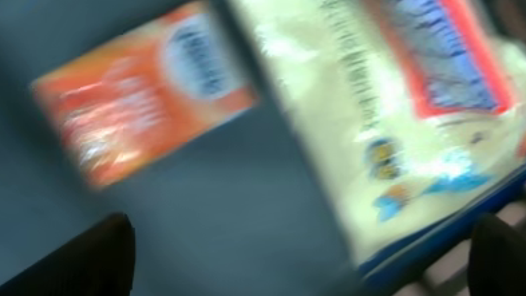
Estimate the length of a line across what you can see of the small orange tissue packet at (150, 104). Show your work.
Actual span ≈ 5.2 cm
Endpoints: (116, 39), (174, 149)
Span in the image = √((174 − 116)² + (149 − 39)²) = 124 px
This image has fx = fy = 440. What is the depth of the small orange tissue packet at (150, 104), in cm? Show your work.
Depth = focal length × actual span / span in the image = 440 × 5.2 / 124 = 18.5 cm
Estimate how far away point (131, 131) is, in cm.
18.2
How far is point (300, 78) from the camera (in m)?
0.20
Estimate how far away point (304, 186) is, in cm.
22.1
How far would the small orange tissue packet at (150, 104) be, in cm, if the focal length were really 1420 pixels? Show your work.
Depth = focal length × actual span / span in the image = 1420 × 5.2 / 124 = 59.5 cm
